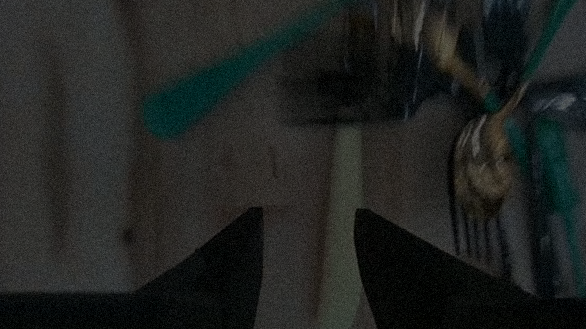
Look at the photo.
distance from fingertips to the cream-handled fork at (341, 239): 2.7 inches
